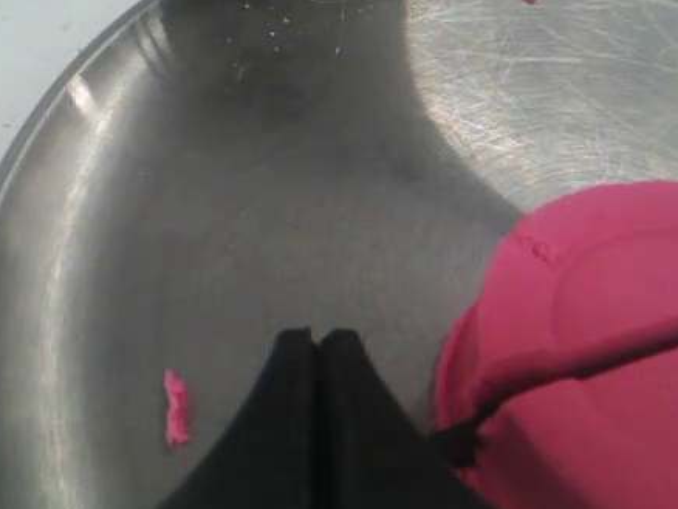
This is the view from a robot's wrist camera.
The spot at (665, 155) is 0.0 inches above the table.
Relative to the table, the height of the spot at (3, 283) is 0.0 inches.
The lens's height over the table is 5.3 inches.
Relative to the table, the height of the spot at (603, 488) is 1.1 inches.
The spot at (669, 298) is 1.2 inches above the table.
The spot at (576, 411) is 1.1 inches above the table.
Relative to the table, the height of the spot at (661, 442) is 1.2 inches.
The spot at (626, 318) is 1.2 inches above the table.
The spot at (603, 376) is 1.2 inches above the table.
